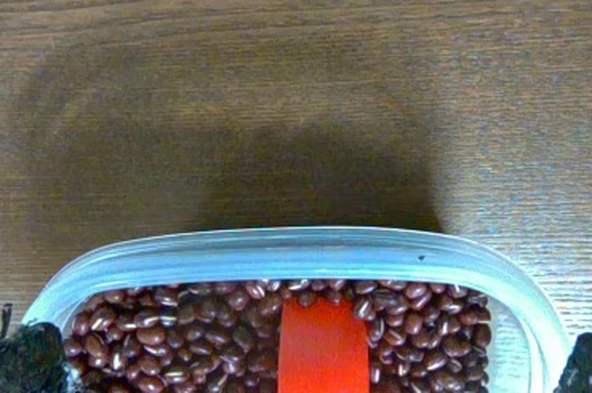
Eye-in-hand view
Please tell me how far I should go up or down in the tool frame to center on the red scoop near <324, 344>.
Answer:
4.8 centimetres down
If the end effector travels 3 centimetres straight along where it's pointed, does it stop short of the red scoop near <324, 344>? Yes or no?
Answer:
yes
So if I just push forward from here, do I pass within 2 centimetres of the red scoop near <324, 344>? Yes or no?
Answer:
no
